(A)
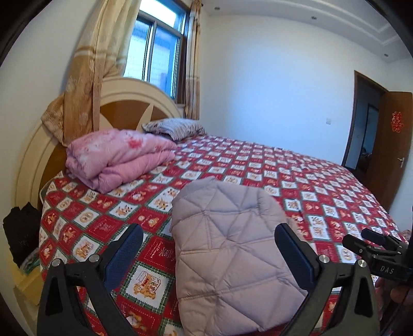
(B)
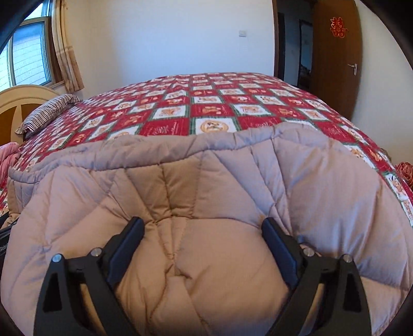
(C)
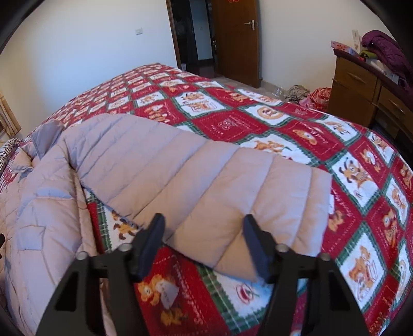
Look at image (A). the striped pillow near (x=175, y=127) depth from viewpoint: 122.2 centimeters
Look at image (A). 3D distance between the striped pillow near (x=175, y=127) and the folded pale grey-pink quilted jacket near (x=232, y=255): 116.0 centimeters
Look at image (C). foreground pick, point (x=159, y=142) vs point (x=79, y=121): Point (x=159, y=142)
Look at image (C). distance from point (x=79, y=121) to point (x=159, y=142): 46.8 centimeters
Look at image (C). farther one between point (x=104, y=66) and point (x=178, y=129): Point (x=104, y=66)
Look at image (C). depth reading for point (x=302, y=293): 8.0 centimeters
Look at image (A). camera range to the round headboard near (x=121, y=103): 93.9 centimeters
